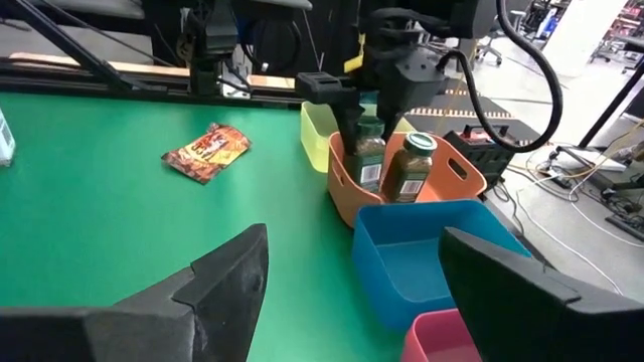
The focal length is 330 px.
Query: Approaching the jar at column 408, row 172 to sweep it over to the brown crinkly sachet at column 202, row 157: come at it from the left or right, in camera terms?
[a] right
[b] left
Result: [a] right
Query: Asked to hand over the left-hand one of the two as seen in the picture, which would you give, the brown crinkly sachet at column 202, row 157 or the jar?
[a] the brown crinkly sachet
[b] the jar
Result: [a] the brown crinkly sachet
